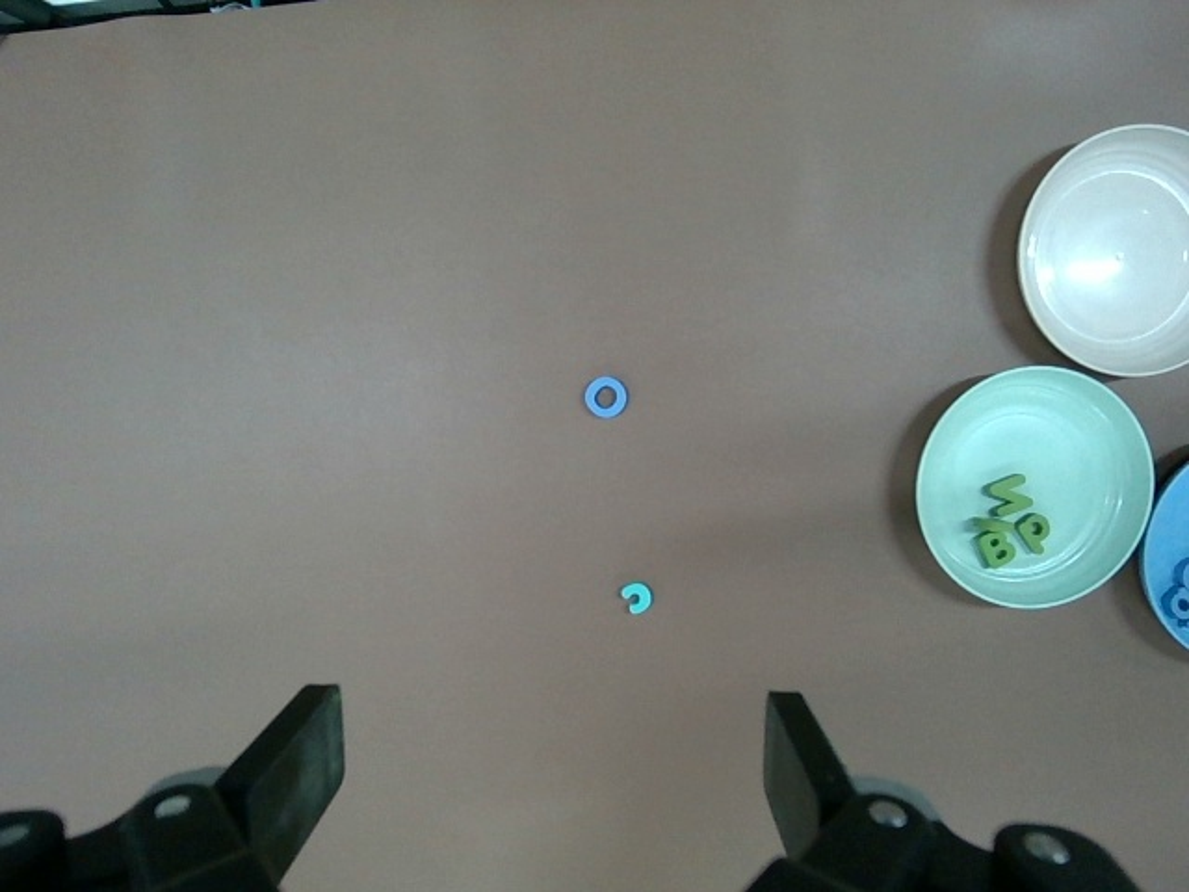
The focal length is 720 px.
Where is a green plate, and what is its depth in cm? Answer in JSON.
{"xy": [1043, 422], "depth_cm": 59.8}
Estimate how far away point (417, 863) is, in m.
0.61
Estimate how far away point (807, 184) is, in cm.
58.3
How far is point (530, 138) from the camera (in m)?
0.57
